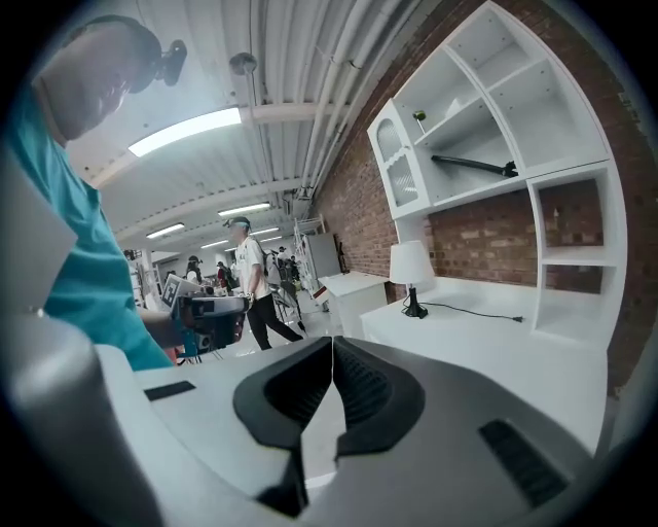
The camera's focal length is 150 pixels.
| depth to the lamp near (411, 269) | 0.62 m. |
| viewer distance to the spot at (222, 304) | 0.21 m. |
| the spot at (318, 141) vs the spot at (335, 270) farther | The spot at (335, 270). |
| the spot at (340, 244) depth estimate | 2.83 m. |
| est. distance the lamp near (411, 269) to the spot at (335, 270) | 2.32 m. |
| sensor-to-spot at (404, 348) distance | 0.50 m. |
